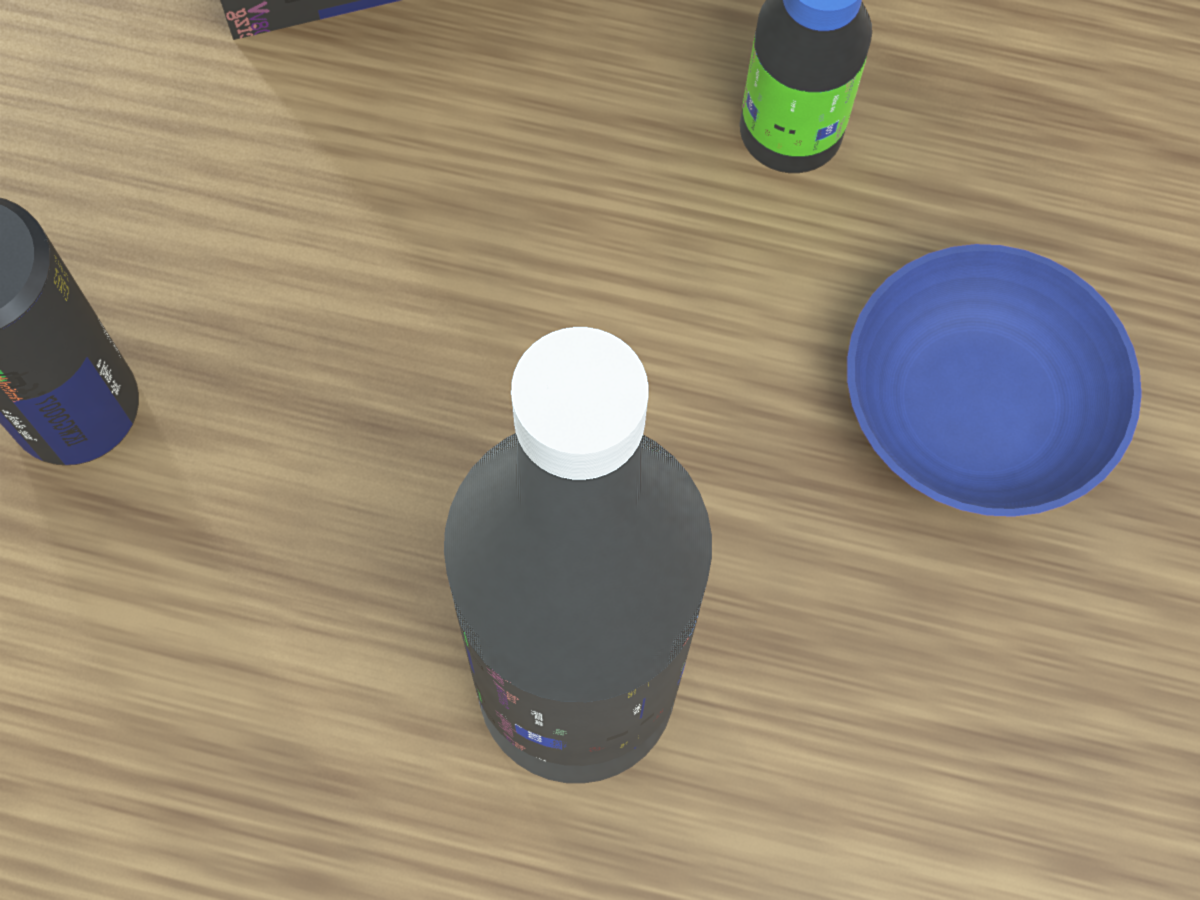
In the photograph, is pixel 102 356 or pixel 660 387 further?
pixel 660 387

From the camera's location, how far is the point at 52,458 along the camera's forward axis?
2.211ft

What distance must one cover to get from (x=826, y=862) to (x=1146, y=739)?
0.133 meters

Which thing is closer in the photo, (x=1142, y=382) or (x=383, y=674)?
(x=383, y=674)

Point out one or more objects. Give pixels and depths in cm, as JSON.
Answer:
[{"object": "bottle", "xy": [577, 565], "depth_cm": 43.6}]

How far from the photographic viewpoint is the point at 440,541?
0.677 m

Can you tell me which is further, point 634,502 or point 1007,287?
point 1007,287

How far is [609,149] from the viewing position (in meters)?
0.739

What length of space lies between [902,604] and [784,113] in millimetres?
203

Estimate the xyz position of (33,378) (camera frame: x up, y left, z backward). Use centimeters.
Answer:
(2.5, 20.0, -60.3)

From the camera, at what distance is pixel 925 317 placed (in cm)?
70.3

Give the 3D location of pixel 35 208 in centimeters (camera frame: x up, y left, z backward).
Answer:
(10.2, 23.9, -72.5)

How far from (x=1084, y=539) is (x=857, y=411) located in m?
0.107

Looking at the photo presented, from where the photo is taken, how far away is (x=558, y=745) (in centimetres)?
57.3

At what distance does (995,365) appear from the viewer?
0.702m

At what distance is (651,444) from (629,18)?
34.0 centimetres

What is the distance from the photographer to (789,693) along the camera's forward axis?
65.8 centimetres

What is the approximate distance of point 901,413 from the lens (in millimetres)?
693
